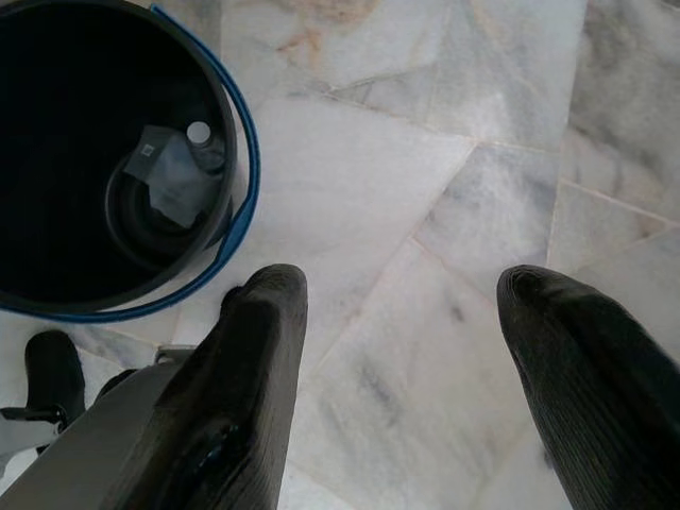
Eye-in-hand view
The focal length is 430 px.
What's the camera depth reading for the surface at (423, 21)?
Around 69.3 cm.
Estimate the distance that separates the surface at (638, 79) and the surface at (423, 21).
Around 37.3 cm.
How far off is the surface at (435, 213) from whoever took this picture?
Around 68.6 cm.
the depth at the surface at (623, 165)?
Around 70.6 cm.
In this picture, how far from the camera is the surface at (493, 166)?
Around 69.3 cm.
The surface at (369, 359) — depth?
Around 67.3 cm.
